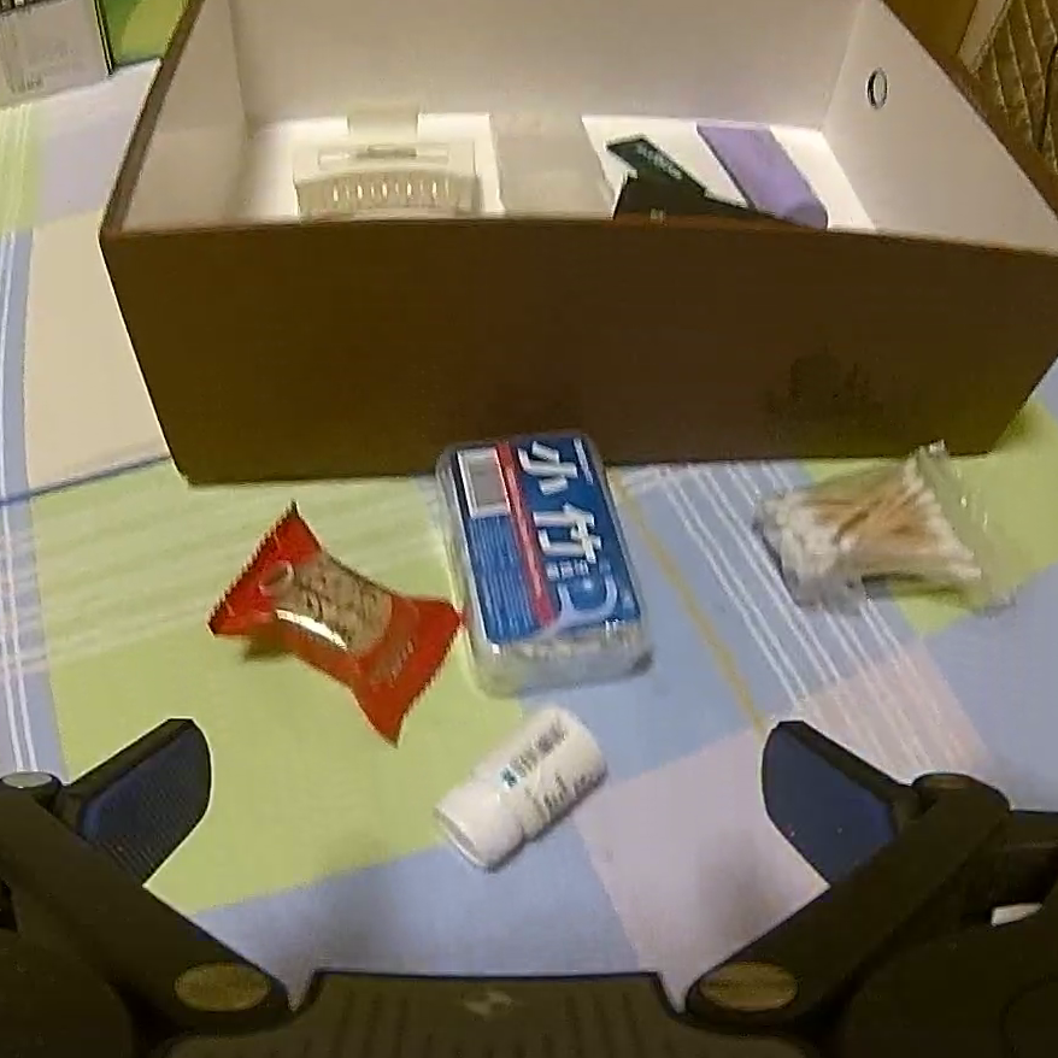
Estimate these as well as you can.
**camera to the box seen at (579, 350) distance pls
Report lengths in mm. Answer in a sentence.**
It's 280 millimeters away.

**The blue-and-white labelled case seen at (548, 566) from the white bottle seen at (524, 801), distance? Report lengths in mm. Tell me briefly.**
Around 75 millimeters.

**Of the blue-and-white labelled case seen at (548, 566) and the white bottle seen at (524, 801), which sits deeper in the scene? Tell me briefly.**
The blue-and-white labelled case, I'd say.

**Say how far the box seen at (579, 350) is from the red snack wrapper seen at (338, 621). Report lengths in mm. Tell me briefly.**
~112 millimeters

